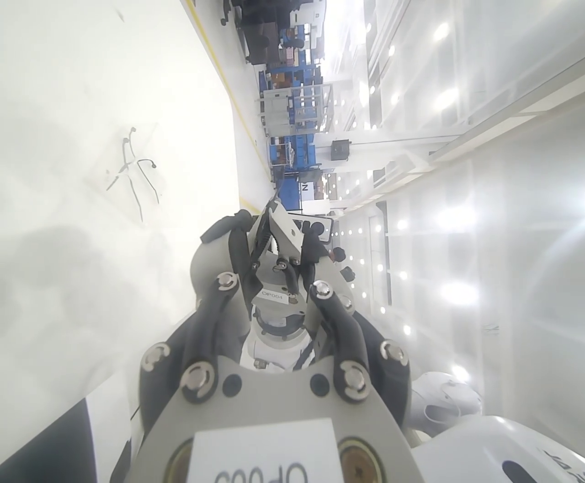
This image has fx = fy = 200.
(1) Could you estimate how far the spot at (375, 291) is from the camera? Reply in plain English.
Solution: Estimated at 20.2 ft.
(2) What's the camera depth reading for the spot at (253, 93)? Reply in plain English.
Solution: Approximately 13.2 ft.
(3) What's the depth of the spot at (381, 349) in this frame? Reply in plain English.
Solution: I'd estimate 0.2 ft.
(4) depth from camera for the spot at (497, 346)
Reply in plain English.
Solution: Maybe 11.6 ft.
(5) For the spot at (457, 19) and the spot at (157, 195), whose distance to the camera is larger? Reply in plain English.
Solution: The spot at (457, 19) is more distant.
